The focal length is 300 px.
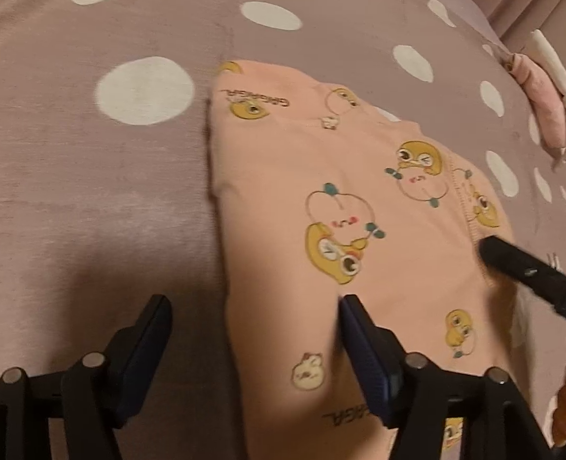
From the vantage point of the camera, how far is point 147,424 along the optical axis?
0.094m

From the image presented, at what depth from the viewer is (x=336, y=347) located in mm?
106

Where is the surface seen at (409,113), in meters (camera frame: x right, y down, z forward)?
(0.127, -0.113, 0.263)

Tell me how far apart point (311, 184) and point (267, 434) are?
0.105 metres

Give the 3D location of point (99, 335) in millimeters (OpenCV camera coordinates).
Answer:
(-74, 44, 102)

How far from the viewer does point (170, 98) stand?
16.8cm

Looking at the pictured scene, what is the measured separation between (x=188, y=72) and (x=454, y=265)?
0.694 ft

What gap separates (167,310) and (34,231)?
0.078 m

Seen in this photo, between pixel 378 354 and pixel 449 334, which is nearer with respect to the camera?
pixel 378 354

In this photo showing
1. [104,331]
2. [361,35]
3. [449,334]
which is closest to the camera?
[104,331]

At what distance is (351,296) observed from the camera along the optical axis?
113 mm

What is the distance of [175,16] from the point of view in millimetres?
207

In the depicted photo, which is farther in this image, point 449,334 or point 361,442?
point 449,334

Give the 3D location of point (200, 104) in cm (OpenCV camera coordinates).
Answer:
(-5.1, -7.9, 17.4)

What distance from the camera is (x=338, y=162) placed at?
15.5 centimetres

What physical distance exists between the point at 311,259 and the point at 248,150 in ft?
0.188

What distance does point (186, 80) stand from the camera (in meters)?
0.180

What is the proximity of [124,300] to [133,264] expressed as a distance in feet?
0.055

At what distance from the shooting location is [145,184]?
0.454 feet

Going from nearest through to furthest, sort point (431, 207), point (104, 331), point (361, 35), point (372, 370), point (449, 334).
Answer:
point (372, 370)
point (104, 331)
point (449, 334)
point (431, 207)
point (361, 35)

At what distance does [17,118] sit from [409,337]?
0.820ft

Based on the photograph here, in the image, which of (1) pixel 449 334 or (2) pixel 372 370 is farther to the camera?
(1) pixel 449 334

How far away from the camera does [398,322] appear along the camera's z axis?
0.129 meters
